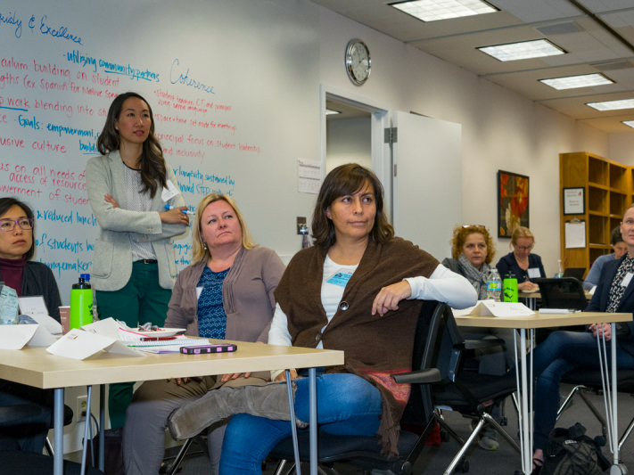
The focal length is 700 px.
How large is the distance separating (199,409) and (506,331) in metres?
2.03

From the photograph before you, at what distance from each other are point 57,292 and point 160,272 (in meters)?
0.59

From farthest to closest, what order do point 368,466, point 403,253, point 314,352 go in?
point 403,253
point 368,466
point 314,352

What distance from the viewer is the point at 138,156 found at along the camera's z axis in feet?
11.6

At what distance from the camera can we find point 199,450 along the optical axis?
3713 mm

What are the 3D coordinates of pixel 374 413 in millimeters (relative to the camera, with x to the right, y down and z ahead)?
(149, 460, 1814)

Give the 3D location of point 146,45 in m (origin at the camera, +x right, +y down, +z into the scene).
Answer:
(-0.99, -1.11, 4.05)

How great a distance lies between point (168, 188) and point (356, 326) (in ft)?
5.94

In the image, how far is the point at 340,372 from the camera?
6.20ft

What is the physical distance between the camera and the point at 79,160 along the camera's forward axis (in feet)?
11.9

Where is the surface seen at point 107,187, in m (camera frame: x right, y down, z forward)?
(-1.02, -0.24, 3.40)

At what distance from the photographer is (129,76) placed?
3.94 m

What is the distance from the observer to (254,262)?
2730mm

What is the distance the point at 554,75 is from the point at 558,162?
216 cm

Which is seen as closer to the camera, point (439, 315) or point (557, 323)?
point (439, 315)

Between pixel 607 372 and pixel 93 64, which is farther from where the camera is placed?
pixel 93 64

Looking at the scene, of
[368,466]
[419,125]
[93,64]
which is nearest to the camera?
[368,466]

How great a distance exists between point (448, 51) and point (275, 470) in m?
5.17

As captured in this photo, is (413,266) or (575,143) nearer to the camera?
(413,266)

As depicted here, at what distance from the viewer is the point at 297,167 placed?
5.13 m

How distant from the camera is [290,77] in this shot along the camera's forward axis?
5060 millimetres

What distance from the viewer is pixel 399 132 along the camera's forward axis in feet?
19.6

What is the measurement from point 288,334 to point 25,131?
1.93 meters
